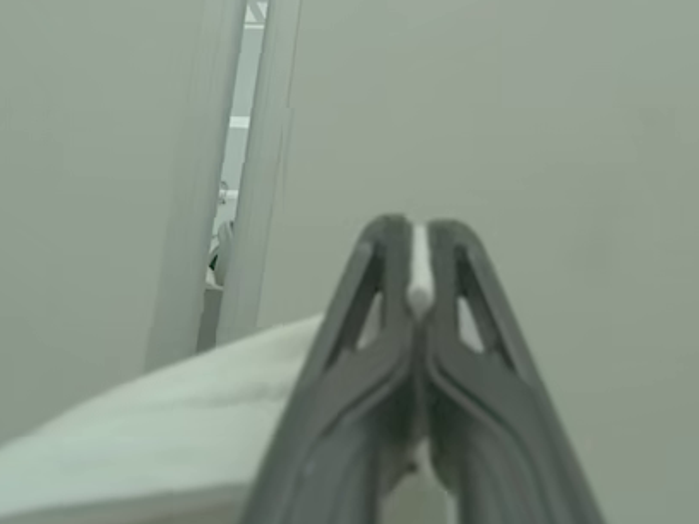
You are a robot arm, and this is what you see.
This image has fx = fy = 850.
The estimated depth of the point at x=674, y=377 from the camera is 60 cm.
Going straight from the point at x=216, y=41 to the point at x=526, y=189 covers 27 cm.
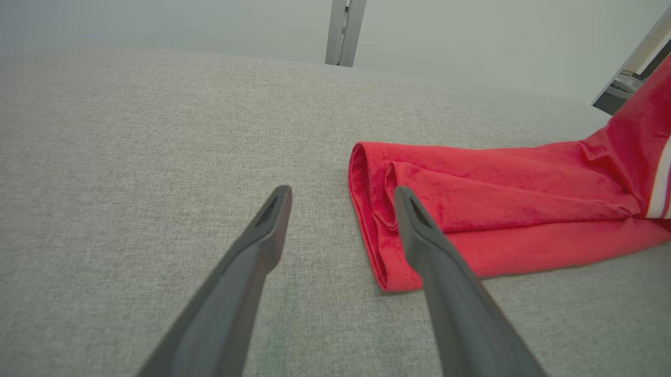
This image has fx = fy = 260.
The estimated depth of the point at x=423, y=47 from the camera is 68 cm.
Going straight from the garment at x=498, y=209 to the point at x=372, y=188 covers 9 cm.
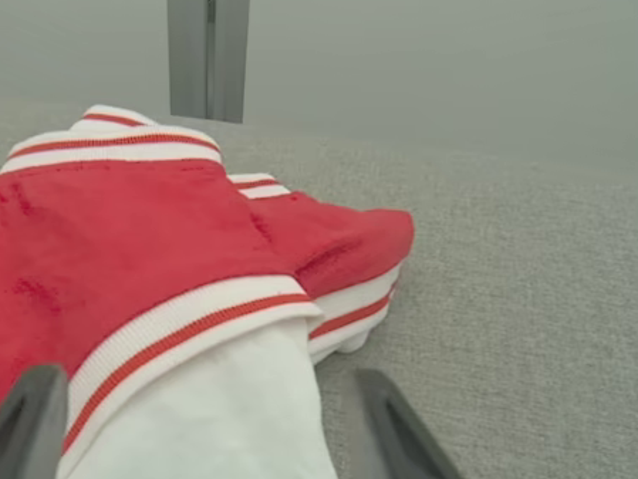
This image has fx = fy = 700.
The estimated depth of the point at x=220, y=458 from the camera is 16 cm.
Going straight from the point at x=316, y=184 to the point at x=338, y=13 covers 36 cm.
